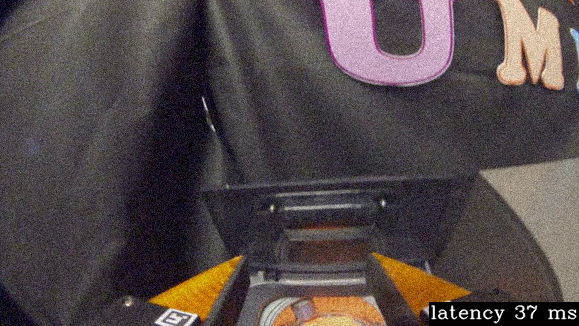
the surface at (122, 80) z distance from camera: 24 cm.
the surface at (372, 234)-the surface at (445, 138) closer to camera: The surface at (372, 234).
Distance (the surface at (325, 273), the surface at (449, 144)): 44 cm.
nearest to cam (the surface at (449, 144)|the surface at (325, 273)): The surface at (325, 273).
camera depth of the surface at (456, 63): 36 cm.
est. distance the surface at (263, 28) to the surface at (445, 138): 50 cm.
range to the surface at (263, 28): 41 cm.
